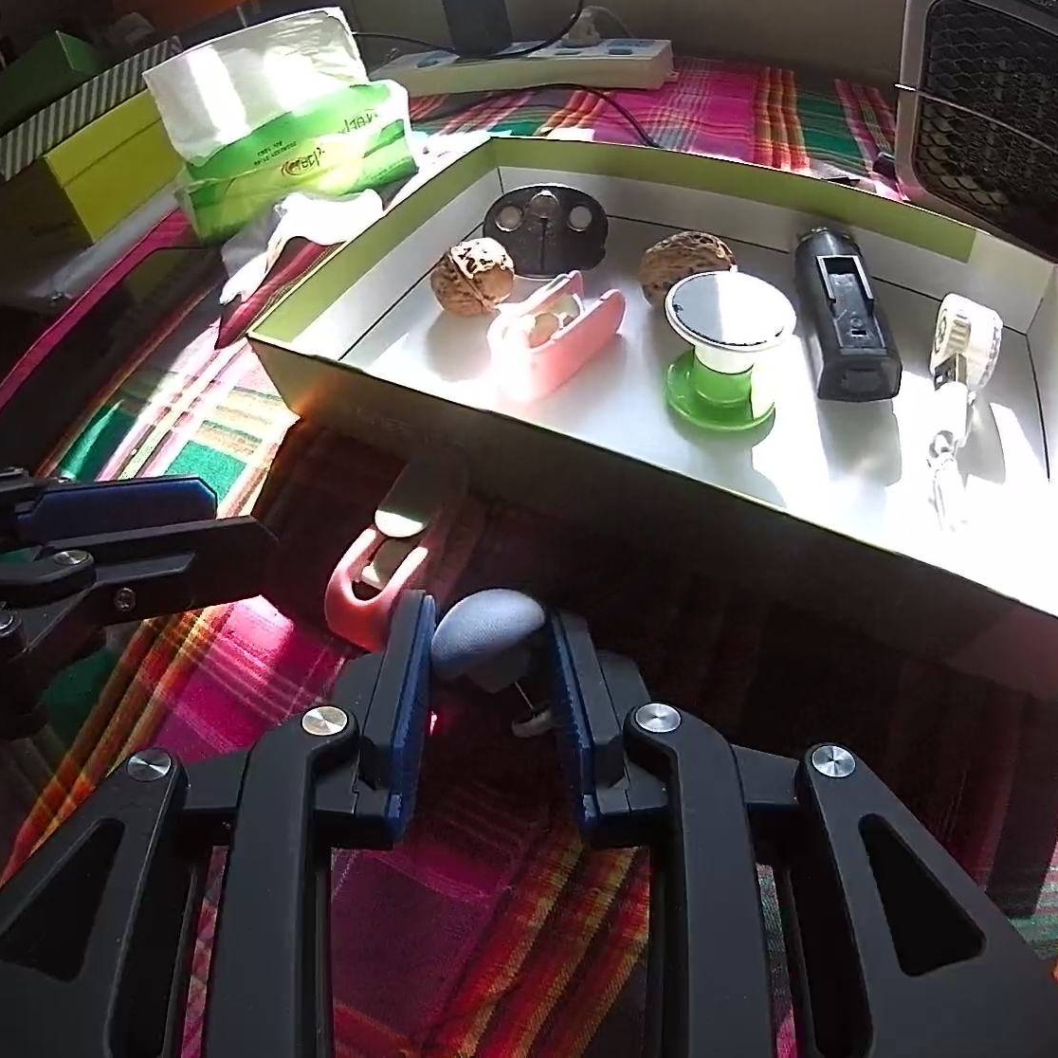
<question>How far is the pink clip at (568, 328) from me, looking through this camera?</question>
<answer>6.4 inches</answer>
<question>Would a ruler show the pink clip at (568, 328) as wider than 2 inches? Reply YES or NO.</question>
<answer>NO</answer>
